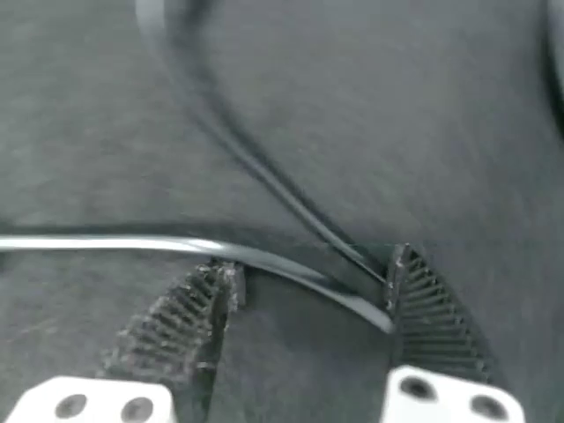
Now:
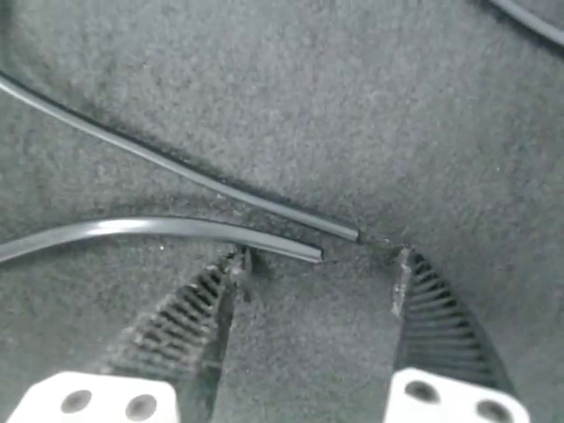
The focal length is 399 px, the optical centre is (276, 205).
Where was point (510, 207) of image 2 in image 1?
[549, 326]
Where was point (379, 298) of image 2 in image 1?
hidden
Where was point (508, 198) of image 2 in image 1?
[550, 319]
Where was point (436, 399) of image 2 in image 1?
on the gripper
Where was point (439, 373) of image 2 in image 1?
on the gripper
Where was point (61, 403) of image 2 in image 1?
on the gripper
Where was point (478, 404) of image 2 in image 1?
on the gripper
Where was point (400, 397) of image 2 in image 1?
on the gripper
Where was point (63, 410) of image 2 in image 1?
on the gripper
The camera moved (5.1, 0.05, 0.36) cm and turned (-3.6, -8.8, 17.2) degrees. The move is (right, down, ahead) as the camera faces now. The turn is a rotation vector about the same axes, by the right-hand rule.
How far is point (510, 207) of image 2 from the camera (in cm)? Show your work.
Same point in image 1: (549, 326)
Lens distortion: small
Corrected for the turn = (549, 326) rotated by (3.6, 8.8, -17.2) degrees = (670, 208)
Disparity in x = 670 − 510 = 160 px
Pixels from centre = 670 − 276 = 394 px
Depth = (focal length × move right − pixels from centre × move ahead) ÷ disparity = (399 × 5.1 − 394 × 0.36) ÷ 160 = (2034.9 − 141.84) ÷ 160 = 1893.06 ÷ 160 = 11.8 cm
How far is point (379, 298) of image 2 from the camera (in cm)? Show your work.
Same point in image 1: hidden, so can't triangulate
Estimated depth ≈ 12.7 cm
